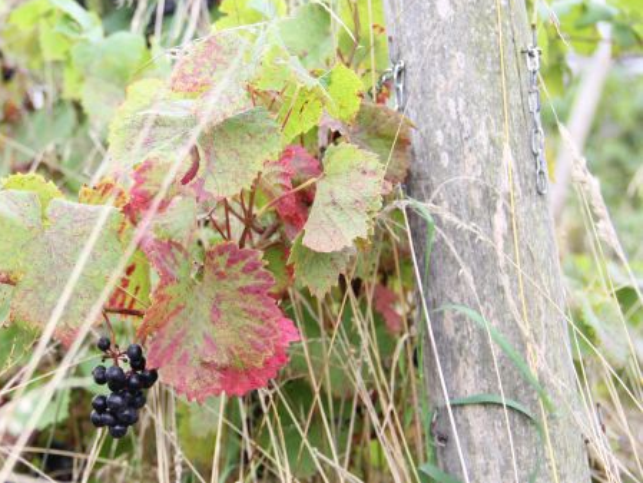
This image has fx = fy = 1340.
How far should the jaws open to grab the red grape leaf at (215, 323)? About 0.120 meters
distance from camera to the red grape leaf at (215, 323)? About 0.967 meters
